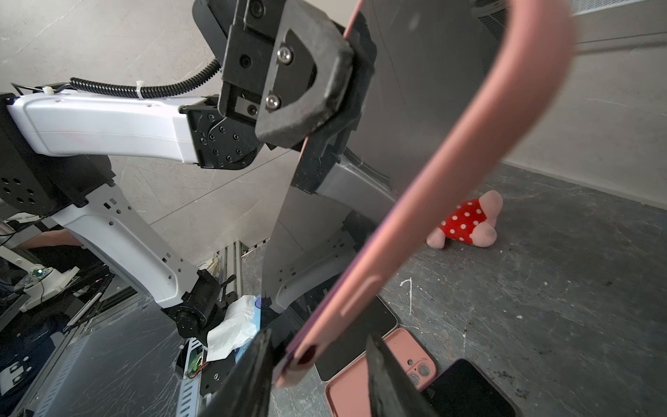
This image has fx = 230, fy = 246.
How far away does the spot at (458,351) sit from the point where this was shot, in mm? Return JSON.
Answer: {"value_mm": 321}
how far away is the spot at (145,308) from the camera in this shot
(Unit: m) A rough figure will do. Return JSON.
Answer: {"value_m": 0.66}
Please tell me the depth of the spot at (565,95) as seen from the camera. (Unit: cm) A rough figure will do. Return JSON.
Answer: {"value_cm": 43}
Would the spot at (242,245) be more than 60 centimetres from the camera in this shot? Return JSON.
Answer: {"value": true}
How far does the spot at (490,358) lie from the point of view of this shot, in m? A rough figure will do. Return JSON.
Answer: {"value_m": 0.30}
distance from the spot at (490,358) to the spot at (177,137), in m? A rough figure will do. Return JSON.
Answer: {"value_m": 0.44}
